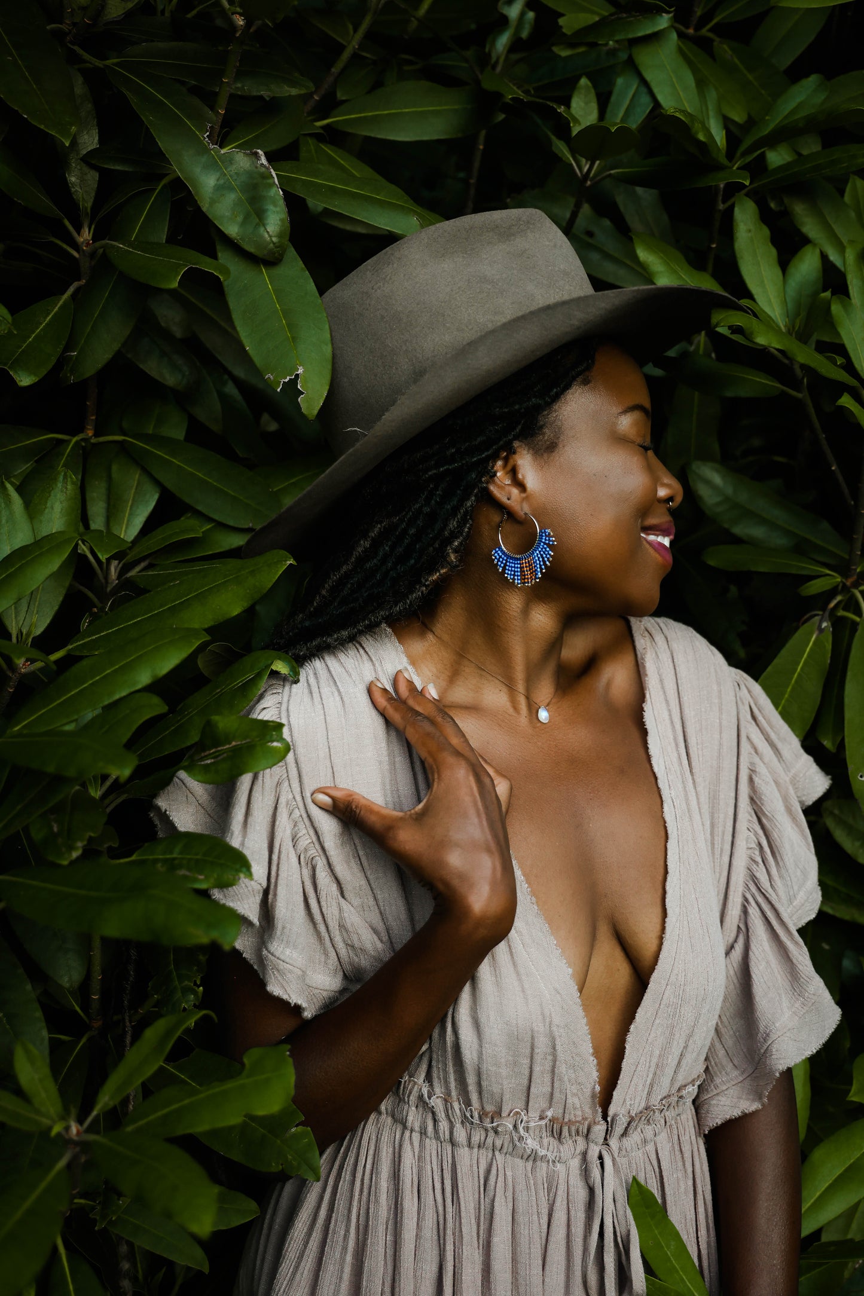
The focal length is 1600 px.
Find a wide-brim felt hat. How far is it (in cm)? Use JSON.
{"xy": [461, 336], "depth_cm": 98.8}
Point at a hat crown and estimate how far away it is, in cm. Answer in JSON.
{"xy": [435, 306], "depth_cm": 99.3}
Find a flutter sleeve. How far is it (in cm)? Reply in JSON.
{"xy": [766, 922], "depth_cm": 105.6}
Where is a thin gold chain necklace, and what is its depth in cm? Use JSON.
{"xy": [492, 675], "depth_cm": 105.8}
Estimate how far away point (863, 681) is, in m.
1.14
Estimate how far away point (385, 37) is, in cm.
129.2
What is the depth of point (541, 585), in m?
1.03
